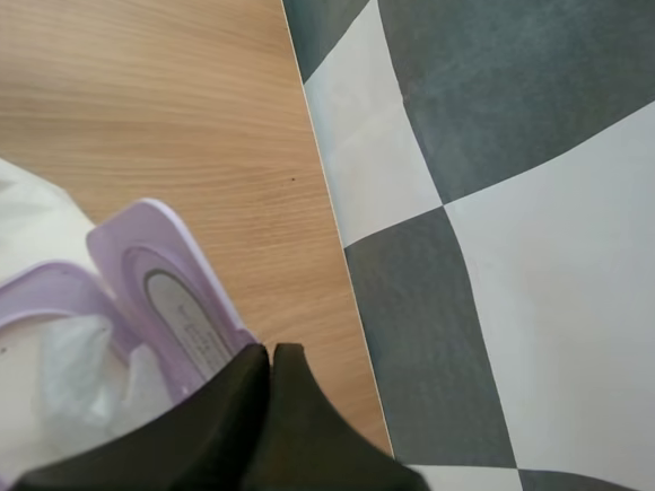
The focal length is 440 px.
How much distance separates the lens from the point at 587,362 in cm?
20.1

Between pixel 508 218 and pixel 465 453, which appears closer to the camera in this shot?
pixel 508 218

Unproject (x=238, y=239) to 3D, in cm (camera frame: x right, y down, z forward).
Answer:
(-5.3, -0.3, 26.1)

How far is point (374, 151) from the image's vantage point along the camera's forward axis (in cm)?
30.5

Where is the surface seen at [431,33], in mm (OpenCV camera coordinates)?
(62, -127, 260)

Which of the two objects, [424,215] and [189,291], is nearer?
[189,291]

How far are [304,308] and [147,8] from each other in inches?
8.31

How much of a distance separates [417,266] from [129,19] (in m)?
0.233

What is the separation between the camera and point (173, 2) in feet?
0.916

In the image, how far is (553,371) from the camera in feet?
0.712

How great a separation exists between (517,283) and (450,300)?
0.045 meters

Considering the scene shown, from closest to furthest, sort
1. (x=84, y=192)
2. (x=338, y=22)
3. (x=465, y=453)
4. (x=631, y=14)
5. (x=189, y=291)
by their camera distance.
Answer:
(x=189, y=291) → (x=631, y=14) → (x=84, y=192) → (x=465, y=453) → (x=338, y=22)

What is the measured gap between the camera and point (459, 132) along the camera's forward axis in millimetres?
254

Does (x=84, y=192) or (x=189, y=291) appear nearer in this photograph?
(x=189, y=291)

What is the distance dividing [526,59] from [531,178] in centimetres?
6.0

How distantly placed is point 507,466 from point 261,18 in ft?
1.100

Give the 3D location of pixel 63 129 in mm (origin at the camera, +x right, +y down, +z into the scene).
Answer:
(-135, -60, 220)

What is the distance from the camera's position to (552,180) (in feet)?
0.704

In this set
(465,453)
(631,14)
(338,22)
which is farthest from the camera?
(338,22)

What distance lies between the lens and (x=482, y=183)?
246 millimetres

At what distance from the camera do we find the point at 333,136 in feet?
1.106

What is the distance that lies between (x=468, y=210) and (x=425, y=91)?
7.9cm

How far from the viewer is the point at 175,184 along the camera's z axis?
0.247 metres
